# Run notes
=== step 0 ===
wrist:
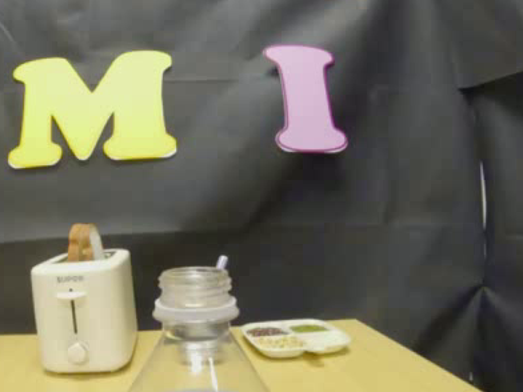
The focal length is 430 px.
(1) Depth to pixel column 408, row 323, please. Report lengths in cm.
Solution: 91.3
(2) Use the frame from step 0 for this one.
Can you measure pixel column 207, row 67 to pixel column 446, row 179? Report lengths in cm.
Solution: 61.3
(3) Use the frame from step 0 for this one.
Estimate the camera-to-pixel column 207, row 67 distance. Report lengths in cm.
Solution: 91.8
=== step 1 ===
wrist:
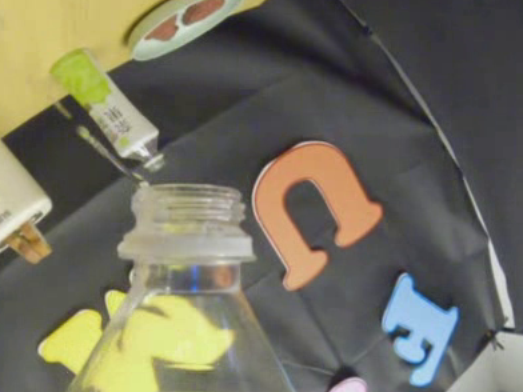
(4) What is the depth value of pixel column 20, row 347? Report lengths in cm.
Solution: 67.0
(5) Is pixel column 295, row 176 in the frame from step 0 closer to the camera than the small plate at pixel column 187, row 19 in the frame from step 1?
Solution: No.
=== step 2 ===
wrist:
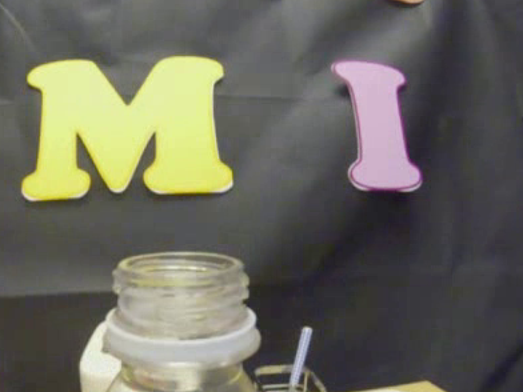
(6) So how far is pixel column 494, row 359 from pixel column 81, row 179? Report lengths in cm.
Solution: 92.2
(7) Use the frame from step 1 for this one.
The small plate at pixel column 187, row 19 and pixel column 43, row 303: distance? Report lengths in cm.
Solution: 62.6
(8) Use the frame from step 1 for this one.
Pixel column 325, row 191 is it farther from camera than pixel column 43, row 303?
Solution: Yes.
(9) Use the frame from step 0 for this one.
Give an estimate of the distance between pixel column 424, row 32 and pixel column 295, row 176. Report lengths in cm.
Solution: 65.9
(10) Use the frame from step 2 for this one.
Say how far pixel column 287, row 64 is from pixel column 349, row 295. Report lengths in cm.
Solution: 49.9
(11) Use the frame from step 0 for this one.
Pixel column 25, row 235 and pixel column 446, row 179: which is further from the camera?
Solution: pixel column 446, row 179
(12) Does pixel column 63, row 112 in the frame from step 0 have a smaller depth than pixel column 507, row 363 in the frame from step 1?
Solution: Yes.
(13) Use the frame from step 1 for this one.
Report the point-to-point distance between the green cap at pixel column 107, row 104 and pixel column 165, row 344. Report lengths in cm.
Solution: 48.7
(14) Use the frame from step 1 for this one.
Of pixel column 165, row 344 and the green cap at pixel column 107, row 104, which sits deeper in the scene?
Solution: green cap at pixel column 107, row 104
